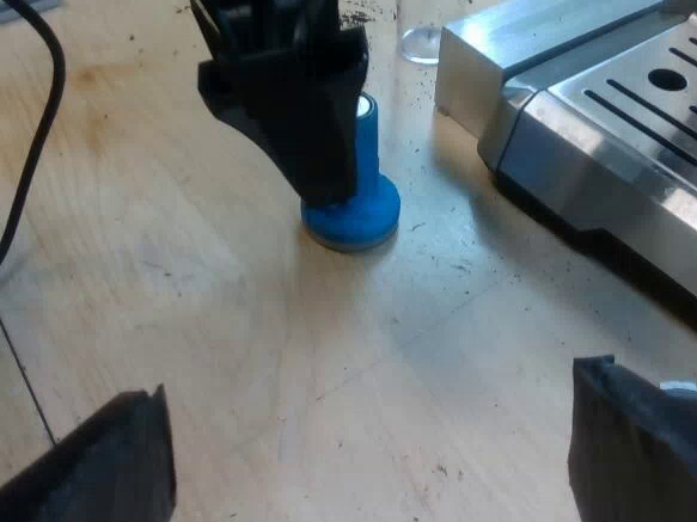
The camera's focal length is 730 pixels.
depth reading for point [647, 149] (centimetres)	32
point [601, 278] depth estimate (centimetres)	35
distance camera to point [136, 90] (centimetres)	45
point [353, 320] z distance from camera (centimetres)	33
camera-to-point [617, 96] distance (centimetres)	35
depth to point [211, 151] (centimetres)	41
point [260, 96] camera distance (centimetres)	23
